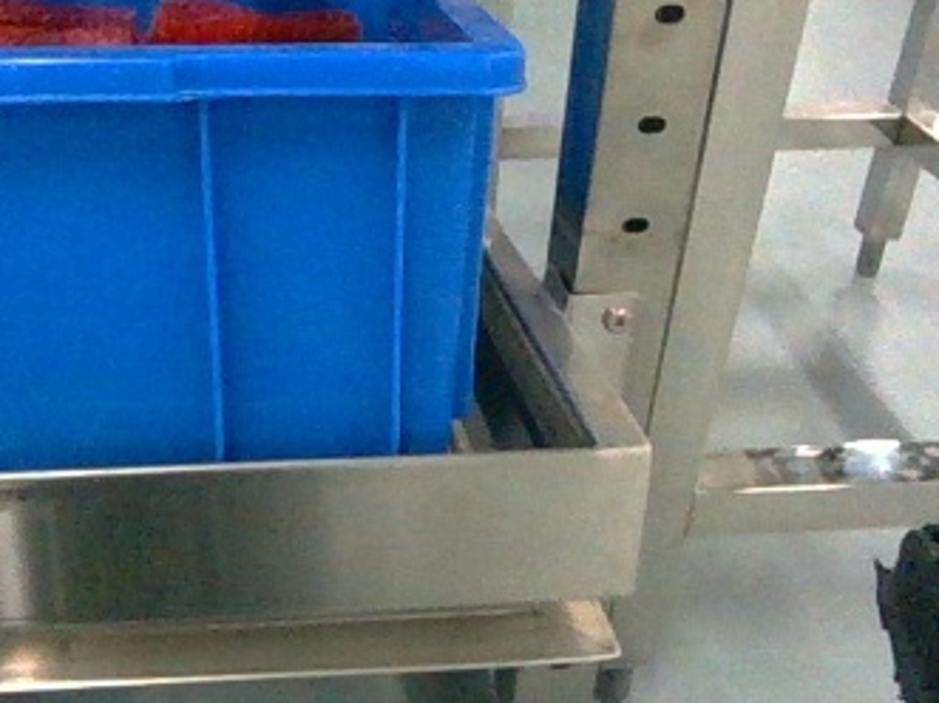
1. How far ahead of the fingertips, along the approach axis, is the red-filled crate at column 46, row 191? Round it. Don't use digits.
twenty-seven centimetres
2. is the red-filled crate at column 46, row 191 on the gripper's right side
no
